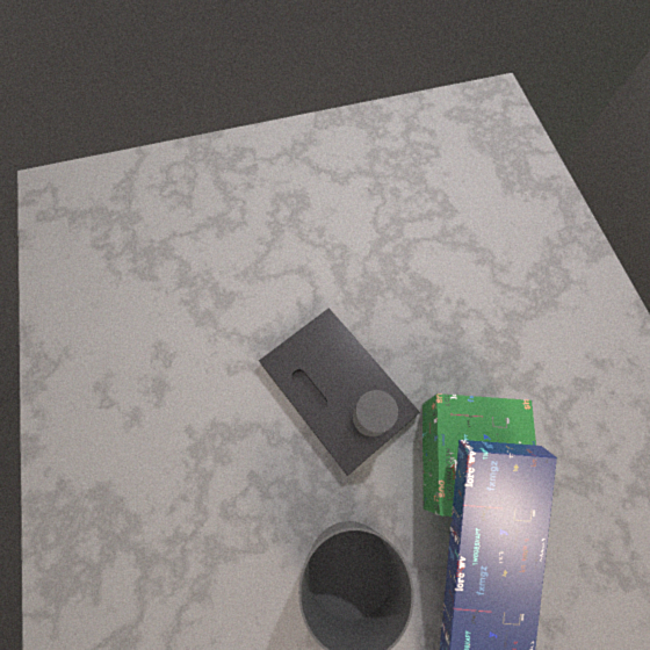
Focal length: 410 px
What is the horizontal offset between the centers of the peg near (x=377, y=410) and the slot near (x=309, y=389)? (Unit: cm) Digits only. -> 6
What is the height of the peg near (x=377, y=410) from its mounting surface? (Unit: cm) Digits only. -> 4
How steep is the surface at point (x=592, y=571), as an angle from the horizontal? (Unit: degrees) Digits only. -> 0
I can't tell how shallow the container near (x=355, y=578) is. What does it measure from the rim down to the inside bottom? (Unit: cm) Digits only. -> 6
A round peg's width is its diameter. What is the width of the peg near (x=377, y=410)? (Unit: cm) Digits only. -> 3
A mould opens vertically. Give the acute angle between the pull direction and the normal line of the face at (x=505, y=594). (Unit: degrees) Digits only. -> 24
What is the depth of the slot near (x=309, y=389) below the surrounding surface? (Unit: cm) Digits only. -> 1
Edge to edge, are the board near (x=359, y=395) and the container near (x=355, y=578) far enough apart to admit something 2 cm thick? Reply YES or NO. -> YES
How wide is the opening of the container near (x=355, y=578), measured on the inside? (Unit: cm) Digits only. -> 7
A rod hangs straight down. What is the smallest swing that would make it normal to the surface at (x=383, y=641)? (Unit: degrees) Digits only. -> 88
